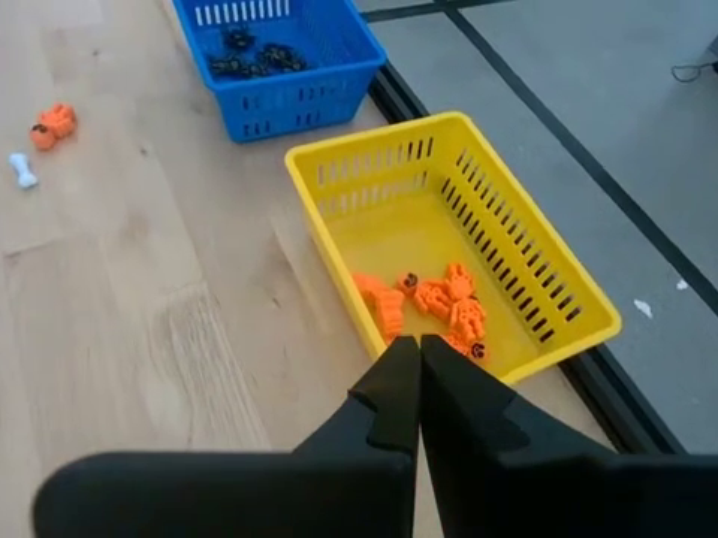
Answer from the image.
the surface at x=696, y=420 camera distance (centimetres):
117.3
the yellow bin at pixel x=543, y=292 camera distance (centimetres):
25.7
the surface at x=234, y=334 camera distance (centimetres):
25.9
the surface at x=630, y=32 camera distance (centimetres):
213.0
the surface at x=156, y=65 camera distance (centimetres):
36.3
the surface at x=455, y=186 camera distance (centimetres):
30.3
